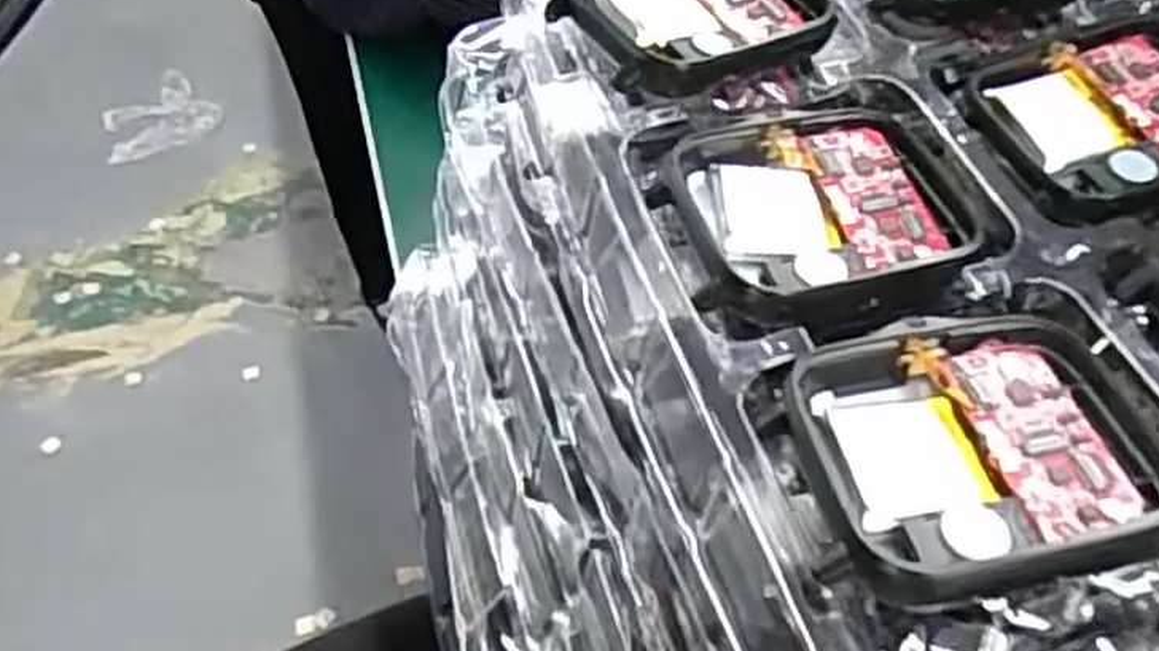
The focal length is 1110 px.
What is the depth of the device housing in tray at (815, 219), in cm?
17.3
